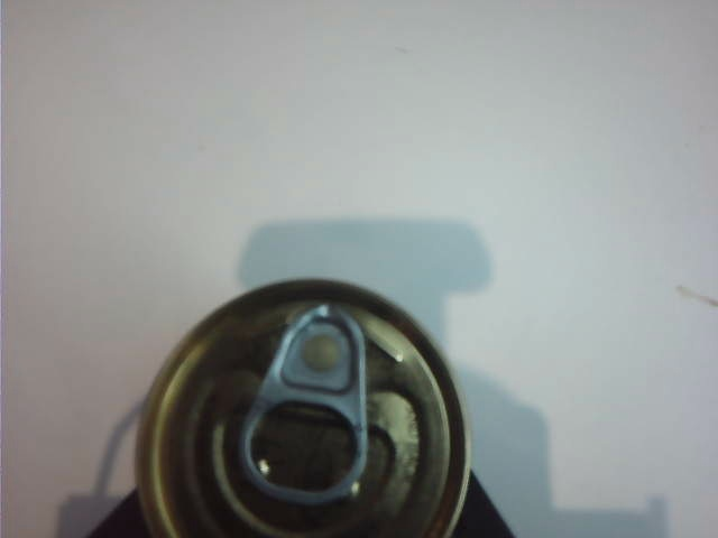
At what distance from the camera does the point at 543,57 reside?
19.1cm

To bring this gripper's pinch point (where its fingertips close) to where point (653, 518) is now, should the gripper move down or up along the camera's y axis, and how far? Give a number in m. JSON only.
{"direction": "down", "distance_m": 0.037}

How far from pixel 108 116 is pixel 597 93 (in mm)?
183

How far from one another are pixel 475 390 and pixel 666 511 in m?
0.065

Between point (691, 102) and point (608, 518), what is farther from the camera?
point (691, 102)

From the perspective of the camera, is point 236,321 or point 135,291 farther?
point 135,291

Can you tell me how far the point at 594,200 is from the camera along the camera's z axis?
0.176 m

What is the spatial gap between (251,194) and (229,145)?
0.022 meters

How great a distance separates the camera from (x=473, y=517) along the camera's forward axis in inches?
3.14

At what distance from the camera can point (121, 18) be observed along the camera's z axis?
0.208 meters

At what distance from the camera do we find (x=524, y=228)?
175mm

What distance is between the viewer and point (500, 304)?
0.557ft

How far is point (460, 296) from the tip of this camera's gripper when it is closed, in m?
0.090

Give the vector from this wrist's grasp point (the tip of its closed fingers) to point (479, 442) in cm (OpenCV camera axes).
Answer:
(4.5, 1.7, 6.4)

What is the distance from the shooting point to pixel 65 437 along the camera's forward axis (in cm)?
16.8

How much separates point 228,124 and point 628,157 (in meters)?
0.145

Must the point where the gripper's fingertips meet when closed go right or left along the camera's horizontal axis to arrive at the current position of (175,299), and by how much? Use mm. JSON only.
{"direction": "left", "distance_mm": 57}

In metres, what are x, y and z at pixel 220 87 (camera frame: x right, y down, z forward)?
(-0.056, -0.069, 0.197)

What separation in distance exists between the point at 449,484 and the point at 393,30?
17.2 cm

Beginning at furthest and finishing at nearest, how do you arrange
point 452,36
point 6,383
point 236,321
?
1. point 452,36
2. point 6,383
3. point 236,321

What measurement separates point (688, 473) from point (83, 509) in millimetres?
188

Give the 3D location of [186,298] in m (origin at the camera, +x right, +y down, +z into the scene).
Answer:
(-0.062, 0.011, 0.177)

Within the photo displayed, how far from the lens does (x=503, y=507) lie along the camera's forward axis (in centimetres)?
15.5

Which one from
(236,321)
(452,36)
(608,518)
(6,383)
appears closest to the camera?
(236,321)

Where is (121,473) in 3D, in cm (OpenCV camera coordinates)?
(-7.8, 6.6, 16.4)

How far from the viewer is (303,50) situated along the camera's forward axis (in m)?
0.199

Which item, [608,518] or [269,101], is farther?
[269,101]
